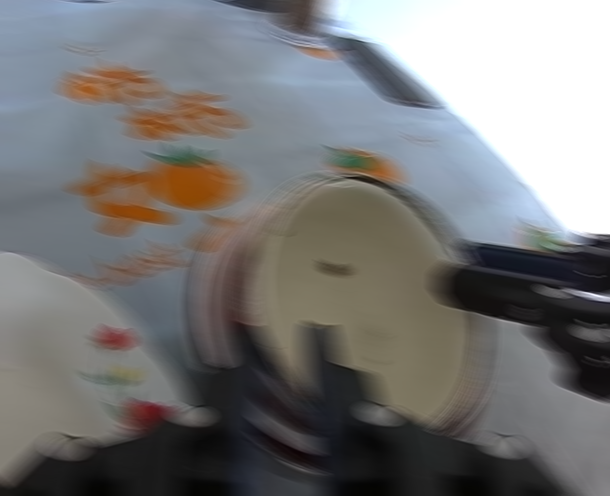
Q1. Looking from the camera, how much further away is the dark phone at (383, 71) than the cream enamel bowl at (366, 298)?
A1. About 31.5 centimetres

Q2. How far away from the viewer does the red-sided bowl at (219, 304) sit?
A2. About 13.0 centimetres

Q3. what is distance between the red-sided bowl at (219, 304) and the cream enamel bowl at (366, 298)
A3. About 6.9 centimetres

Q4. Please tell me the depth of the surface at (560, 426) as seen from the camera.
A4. About 23.3 centimetres

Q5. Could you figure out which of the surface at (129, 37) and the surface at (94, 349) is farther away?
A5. The surface at (129, 37)

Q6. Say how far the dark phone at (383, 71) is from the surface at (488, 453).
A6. About 50.2 centimetres

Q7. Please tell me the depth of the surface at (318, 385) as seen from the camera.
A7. About 9.3 centimetres

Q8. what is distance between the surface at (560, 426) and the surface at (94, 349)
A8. About 29.8 centimetres

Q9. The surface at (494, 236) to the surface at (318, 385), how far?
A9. About 30.9 centimetres

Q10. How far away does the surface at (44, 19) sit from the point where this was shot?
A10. About 32.7 centimetres

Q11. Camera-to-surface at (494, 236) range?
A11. About 34.6 centimetres

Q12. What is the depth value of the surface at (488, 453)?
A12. About 6.8 centimetres

